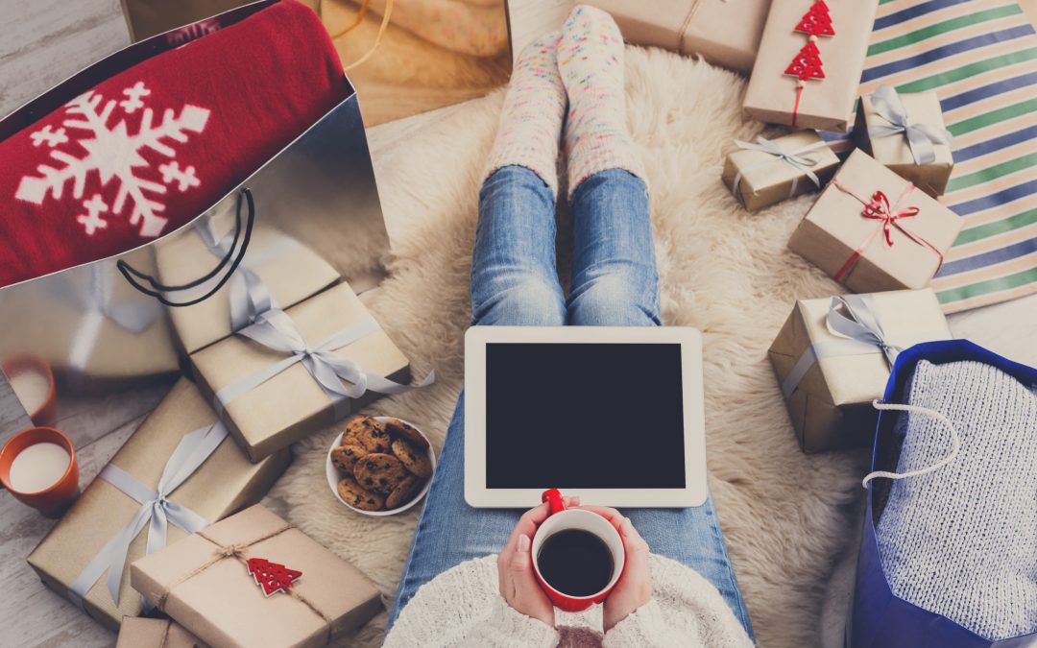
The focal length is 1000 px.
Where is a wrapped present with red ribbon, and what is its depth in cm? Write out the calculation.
Location: (876, 229)
Edges: (805, 217), (952, 242)
Span in the image = sqrt((952 - 805)**2 + (242 - 217)**2) = 149 px
Actual span ~ 18.7 cm
Distance from the camera = focal length * actual span / span in the image = 1000 * 18.7 / 149 = 125.5 cm
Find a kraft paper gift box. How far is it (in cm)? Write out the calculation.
Location: (144, 477)
Edges: (53, 588), (225, 431)
Span in the image = sqrt((225 - 53)**2 + (588 - 431)**2) = 233 px
Actual span ~ 27.1 cm
Distance from the camera = focal length * actual span / span in the image = 1000 * 27.1 / 233 = 116.3 cm
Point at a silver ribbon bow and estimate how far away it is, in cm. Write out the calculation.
Location: (313, 363)
Edges: (238, 334), (433, 377)
Span in the image = sqrt((433 - 238)**2 + (377 - 334)**2) = 200 px
Actual span ~ 23.8 cm
Distance from the camera = focal length * actual span / span in the image = 1000 * 23.8 / 200 = 119.0 cm
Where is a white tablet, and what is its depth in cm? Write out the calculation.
Location: (583, 416)
Edges: (465, 412), (703, 420)
Span in the image = sqrt((703 - 465)**2 + (420 - 412)**2) = 238 px
Actual span ~ 24.6 cm
Distance from the camera = focal length * actual span / span in the image = 1000 * 24.6 / 238 = 103.4 cm
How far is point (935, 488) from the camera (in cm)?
99.2
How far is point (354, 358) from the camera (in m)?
1.213
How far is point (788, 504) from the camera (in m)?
1.206
